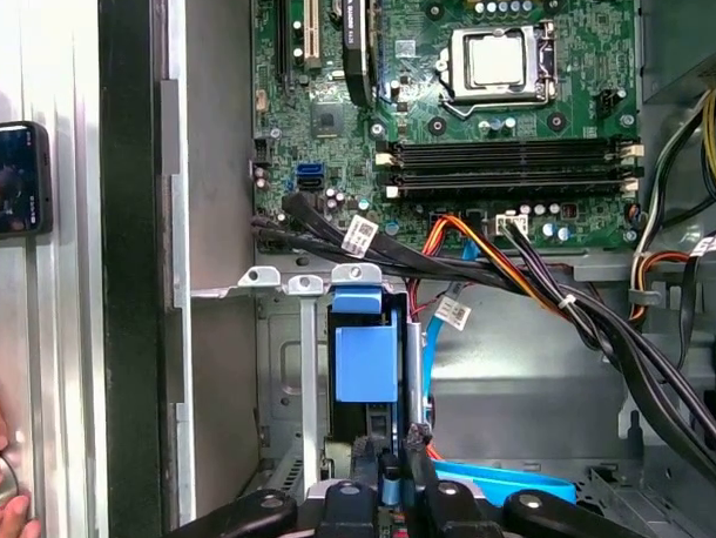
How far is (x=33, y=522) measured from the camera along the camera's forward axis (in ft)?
1.081

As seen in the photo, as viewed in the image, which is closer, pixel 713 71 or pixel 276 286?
pixel 276 286

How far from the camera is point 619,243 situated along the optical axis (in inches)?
11.35

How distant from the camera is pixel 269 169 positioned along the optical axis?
30.4cm

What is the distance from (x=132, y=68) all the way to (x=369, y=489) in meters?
0.145

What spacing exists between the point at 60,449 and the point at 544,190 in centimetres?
37.7

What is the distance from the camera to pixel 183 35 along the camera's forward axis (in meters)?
0.157

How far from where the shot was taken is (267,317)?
0.318 metres

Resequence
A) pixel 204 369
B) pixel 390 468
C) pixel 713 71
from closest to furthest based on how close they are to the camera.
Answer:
pixel 390 468 → pixel 204 369 → pixel 713 71

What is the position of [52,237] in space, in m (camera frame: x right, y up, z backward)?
(-0.221, 0.022, -0.334)

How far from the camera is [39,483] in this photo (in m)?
0.334

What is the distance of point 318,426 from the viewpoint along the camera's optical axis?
16.5cm

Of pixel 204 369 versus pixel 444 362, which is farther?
pixel 444 362

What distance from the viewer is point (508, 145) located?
28.6 cm

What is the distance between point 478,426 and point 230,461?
0.533ft

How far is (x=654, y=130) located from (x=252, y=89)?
26.2 cm

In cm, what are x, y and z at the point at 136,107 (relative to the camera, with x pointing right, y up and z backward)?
(-7.1, 5.2, -14.9)

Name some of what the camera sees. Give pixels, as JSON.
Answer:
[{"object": "blue data cable", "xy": [501, 476]}]
